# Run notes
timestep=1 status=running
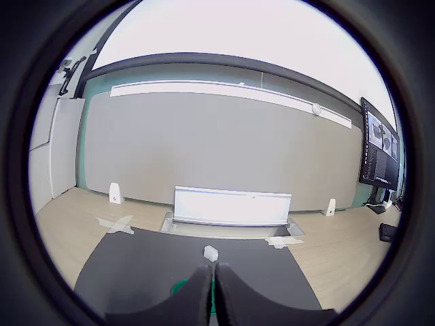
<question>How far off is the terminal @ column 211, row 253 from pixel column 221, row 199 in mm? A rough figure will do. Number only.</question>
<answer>193</answer>
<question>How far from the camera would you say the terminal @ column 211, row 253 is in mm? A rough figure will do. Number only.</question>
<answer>311</answer>
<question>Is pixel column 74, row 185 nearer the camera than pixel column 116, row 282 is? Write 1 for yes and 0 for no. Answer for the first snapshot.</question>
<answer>0</answer>
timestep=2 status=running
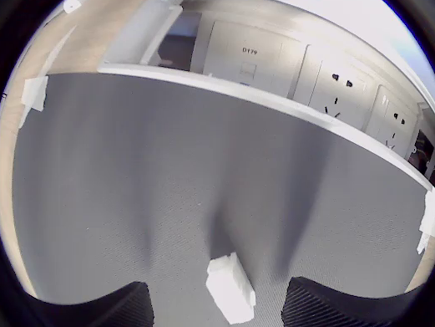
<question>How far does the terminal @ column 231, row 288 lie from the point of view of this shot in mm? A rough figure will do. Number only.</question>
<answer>69</answer>
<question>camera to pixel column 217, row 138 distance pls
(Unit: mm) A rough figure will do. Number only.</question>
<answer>95</answer>
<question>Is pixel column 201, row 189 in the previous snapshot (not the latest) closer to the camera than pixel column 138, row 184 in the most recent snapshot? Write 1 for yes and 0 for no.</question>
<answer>0</answer>
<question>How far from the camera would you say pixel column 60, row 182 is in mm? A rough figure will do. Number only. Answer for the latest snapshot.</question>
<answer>102</answer>
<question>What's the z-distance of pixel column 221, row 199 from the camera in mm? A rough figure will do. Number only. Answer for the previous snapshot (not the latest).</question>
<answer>489</answer>
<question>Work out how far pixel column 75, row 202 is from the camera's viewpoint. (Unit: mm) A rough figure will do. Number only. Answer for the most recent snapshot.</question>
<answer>100</answer>
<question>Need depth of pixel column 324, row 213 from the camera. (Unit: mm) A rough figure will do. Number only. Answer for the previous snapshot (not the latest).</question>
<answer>538</answer>
